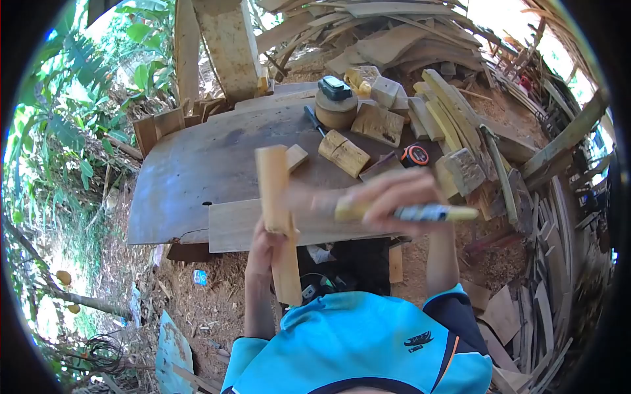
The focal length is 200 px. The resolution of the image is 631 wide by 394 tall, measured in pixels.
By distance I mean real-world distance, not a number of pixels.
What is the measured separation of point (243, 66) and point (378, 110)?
0.50m

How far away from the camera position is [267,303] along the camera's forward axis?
314 mm

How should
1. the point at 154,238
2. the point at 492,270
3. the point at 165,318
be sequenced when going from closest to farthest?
the point at 154,238 → the point at 492,270 → the point at 165,318

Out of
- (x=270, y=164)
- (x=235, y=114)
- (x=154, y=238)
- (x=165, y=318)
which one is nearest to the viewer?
(x=270, y=164)

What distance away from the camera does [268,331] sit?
32.0 cm

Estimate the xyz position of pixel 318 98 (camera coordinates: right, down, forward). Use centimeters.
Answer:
(1.3, -23.5, 42.4)

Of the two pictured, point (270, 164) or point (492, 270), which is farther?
point (492, 270)

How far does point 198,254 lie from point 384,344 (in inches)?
52.35

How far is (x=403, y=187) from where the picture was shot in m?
0.17

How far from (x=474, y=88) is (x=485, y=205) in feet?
8.25

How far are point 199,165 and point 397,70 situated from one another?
194.8 centimetres

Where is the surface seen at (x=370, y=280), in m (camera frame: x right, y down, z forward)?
(0.145, 0.201, 0.471)

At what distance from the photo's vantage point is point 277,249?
276mm

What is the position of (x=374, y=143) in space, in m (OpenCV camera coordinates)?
(0.146, -0.138, 0.455)

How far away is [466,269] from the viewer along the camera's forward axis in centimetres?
100.2

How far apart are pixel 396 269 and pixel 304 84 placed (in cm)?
103.1

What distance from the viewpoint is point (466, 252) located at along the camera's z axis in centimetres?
103.3

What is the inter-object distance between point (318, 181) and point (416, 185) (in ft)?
0.90

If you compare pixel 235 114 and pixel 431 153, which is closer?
pixel 431 153

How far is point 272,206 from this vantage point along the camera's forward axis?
0.855 ft

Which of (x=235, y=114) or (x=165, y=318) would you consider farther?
(x=165, y=318)

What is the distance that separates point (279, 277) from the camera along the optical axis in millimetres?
288

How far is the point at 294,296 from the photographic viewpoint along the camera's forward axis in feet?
0.95
